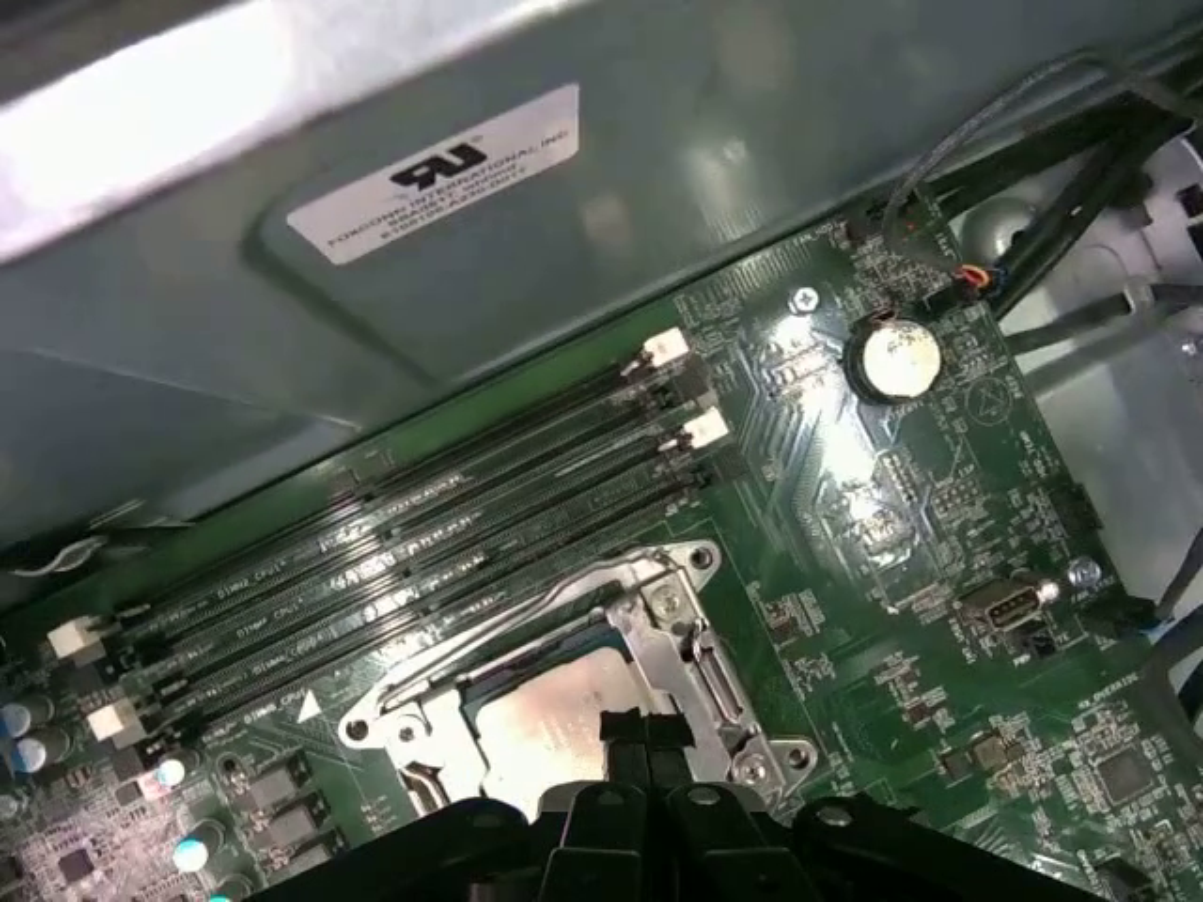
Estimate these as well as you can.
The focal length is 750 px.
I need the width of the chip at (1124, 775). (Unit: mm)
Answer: 13mm
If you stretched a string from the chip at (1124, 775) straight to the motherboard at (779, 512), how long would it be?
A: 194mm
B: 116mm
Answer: B
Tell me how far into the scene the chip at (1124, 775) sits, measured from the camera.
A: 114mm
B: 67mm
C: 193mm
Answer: C
